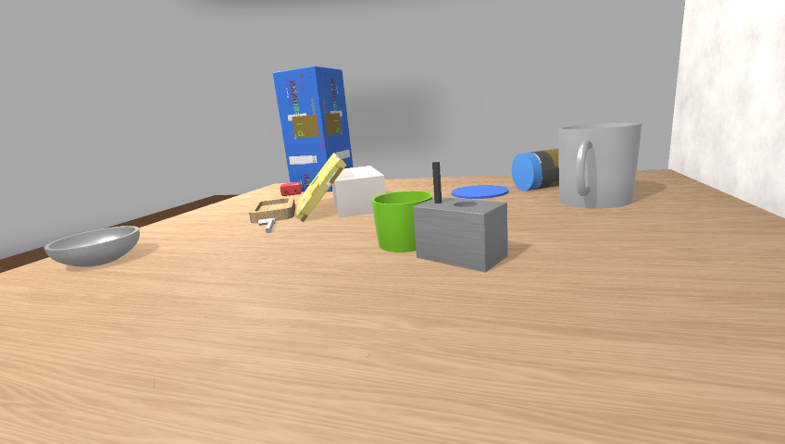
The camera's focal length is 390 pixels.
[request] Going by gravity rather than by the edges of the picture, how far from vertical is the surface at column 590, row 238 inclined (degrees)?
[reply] 90
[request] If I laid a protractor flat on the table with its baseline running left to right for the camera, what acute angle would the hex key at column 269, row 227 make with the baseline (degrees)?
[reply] 78
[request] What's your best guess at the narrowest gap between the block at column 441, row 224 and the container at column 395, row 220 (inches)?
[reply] 0.2
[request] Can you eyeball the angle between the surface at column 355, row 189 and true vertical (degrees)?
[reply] 0
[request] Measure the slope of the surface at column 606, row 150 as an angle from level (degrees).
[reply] 88
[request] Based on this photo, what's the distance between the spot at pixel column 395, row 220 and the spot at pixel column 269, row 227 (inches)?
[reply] 8.4
